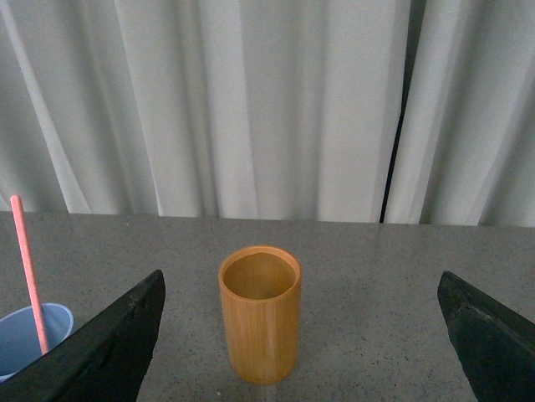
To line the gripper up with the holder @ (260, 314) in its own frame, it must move 16.5 centimetres down.
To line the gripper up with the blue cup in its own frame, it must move 20.7 centimetres down.
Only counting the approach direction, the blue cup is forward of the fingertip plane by 14.2 centimetres.
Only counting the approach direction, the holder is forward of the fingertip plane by 13.4 centimetres.
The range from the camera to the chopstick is 31.4 centimetres.
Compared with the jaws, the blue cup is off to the left.
